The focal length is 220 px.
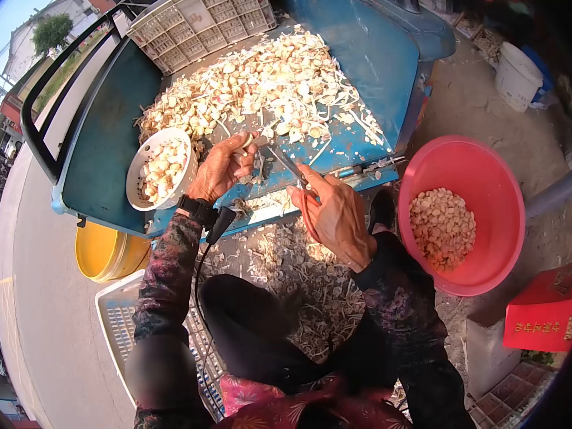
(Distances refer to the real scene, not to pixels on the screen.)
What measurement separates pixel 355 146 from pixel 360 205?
0.180m

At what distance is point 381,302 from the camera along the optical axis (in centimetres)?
26.0

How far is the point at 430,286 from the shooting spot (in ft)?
0.990

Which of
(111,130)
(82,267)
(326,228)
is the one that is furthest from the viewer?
(82,267)

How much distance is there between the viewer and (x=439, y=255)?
0.554 metres

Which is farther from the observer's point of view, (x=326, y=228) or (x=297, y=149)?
(x=297, y=149)

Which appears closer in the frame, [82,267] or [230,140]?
[230,140]

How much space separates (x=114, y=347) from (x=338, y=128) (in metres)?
0.939

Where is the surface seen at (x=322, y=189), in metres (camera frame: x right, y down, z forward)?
(0.049, -0.032, 0.286)

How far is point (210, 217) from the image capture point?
1.153ft

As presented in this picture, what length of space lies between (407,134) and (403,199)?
14.0 cm

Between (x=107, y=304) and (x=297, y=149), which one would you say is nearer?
(x=297, y=149)

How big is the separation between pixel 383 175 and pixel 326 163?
0.387 ft

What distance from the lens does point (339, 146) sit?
16.59 inches

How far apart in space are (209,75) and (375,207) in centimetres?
66.9

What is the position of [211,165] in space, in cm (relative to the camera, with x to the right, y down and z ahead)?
(-11.5, -7.6, 32.5)

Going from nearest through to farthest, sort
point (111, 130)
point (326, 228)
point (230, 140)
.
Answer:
point (326, 228) < point (230, 140) < point (111, 130)

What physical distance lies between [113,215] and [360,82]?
658 mm

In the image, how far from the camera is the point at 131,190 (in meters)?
0.439

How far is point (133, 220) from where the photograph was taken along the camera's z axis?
1.456 ft

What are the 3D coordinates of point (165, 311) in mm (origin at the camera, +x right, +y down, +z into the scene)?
(-164, 137, 251)

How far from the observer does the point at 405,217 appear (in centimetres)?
41.7

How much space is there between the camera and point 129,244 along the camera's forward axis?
0.536 metres
